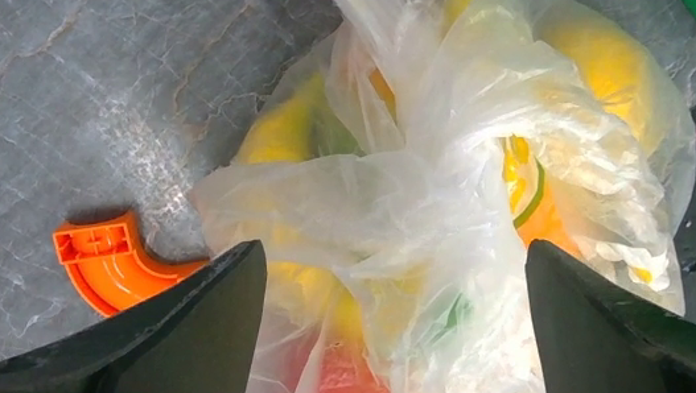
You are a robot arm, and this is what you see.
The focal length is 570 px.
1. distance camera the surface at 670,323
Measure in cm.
About 8.7 centimeters from the camera.
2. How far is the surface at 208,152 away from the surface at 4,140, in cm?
~8.8 centimeters
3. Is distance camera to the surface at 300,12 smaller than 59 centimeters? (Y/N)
Y
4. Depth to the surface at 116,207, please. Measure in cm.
Approximately 28.9 centimeters.
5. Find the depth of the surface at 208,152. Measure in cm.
Estimated at 28.8 centimeters.
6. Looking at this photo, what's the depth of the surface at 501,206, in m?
Its depth is about 0.169 meters.
